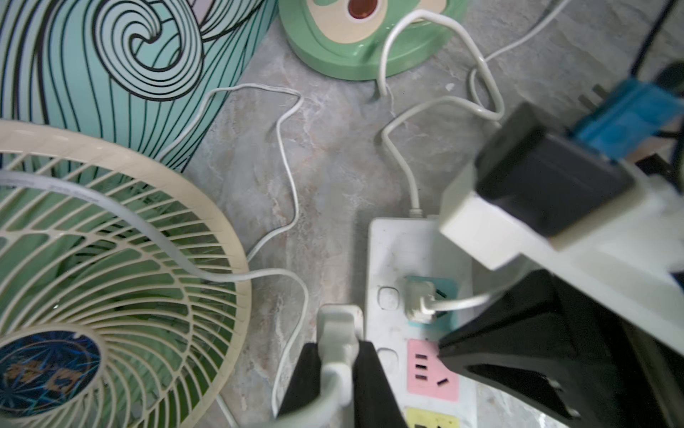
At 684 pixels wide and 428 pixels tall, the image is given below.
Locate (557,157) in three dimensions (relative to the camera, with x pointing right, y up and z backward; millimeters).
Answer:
(63, 16, -68)

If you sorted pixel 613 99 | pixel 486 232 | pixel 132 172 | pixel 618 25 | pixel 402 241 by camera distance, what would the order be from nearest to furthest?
1. pixel 613 99
2. pixel 486 232
3. pixel 132 172
4. pixel 402 241
5. pixel 618 25

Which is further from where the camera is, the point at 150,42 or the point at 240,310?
the point at 150,42

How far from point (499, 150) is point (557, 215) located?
1.01 inches

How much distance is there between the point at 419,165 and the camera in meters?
0.232

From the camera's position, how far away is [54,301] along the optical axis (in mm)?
126

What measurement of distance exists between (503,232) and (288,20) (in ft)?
1.021

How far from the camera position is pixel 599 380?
0.309 ft

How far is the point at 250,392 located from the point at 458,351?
0.622ft

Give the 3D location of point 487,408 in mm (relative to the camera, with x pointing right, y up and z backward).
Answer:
(113, -135, -181)

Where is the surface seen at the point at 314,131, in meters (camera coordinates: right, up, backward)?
(-0.026, 0.089, -0.267)

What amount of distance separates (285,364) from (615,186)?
24.1 centimetres

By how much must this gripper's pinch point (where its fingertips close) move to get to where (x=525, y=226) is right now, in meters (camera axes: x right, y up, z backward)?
(0.063, 0.048, 0.014)

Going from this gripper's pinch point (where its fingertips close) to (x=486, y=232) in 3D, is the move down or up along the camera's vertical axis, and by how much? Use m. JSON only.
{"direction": "up", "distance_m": 0.045}

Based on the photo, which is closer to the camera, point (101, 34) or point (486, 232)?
point (486, 232)

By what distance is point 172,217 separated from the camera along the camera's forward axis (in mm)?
162

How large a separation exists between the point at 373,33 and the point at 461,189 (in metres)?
0.223

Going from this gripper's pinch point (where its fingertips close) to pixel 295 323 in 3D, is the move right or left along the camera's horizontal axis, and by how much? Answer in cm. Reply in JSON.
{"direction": "left", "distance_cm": 4.0}

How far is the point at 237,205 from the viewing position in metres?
0.270

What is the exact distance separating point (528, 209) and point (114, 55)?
0.358 meters

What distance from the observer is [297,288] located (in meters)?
0.234

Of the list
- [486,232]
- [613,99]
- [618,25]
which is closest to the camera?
[613,99]

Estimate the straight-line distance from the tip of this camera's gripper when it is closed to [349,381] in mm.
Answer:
25

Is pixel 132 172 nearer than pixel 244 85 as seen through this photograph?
Yes

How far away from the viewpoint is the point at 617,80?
20.6 centimetres

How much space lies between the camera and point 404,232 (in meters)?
0.193

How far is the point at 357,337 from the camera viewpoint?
0.303ft
